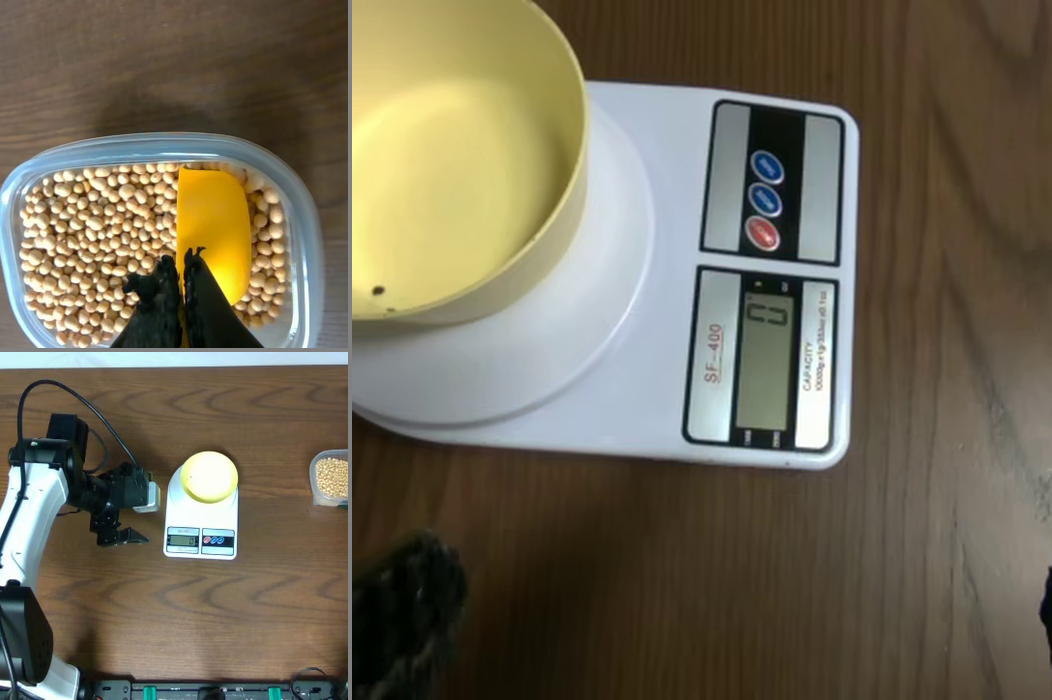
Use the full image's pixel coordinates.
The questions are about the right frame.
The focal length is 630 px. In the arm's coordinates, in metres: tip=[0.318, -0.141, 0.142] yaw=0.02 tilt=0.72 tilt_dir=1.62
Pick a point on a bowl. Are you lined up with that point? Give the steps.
Bowl: at (387, 158)
Where the gripper would land, going straight down: (765, 541)
Offset right in the image ≈ -0.137 m
Offset up in the image ≈ 0.134 m
Image right, in the arm's axes = (cos(yaw), sin(yaw)) = (cos(0.02), sin(0.02)) = (1.000, 0.020)
Image up, in the arm's axes = (-sin(yaw), cos(yaw)) = (-0.020, 1.000)
Move = offset right * image right + offset up * image up = -0.137 * (1.000, 0.020) + 0.134 * (-0.020, 1.000) = (-0.140, 0.131) m
Target = tip + move = (0.318, -0.141) + (-0.140, 0.131) = (0.178, -0.010) m
Length of the move = sqrt((-0.140)^2 + 0.131^2) = 0.192 m
Lined up (within 0.02 m)? 0.192 >= 0.02, so no
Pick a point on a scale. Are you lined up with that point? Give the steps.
Scale: at (755, 333)
Where the gripper would land, going straight down: (765, 541)
Offset right in the image ≈ -0.004 m
Offset up in the image ≈ 0.077 m
Image right, in the arm's axes = (cos(yaw), sin(yaw)) = (cos(0.02), sin(0.02)) = (1.000, 0.020)
Image up, in the arm's axes = (-sin(yaw), cos(yaw)) = (-0.020, 1.000)
Move = offset right * image right + offset up * image up = -0.004 * (1.000, 0.020) + 0.077 * (-0.020, 1.000) = (-0.006, 0.077) m
Target = tip + move = (0.318, -0.141) + (-0.006, 0.077) = (0.312, -0.064) m
Length of the move = sqrt((-0.006)^2 + 0.077^2) = 0.077 m
Lined up (within 0.02 m)? 0.077 >= 0.02, so no
